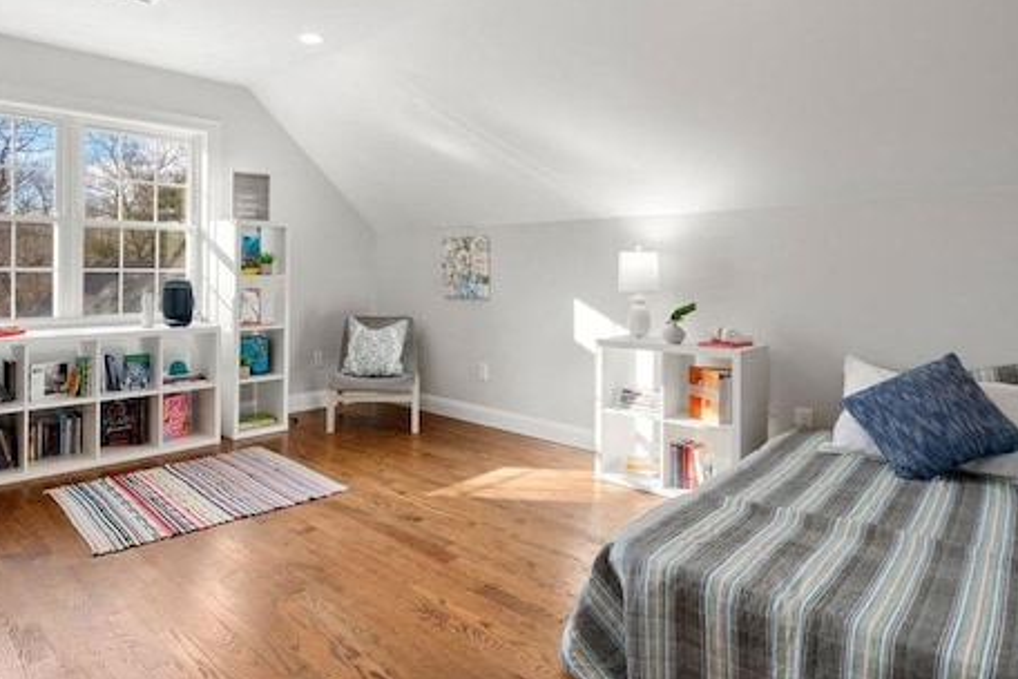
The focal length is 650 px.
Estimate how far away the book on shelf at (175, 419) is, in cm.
417.6
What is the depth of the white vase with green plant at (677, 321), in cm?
352.5
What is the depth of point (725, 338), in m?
3.424
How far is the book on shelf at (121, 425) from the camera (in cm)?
402.0
